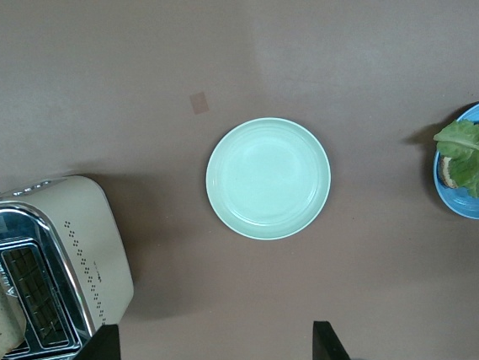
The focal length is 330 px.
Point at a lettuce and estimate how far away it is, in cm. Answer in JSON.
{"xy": [475, 147], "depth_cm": 49.2}
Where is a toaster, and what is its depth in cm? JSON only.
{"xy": [46, 233], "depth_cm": 37.4}
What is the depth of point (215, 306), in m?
0.612
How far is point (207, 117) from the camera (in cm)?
51.5
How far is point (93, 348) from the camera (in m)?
0.125
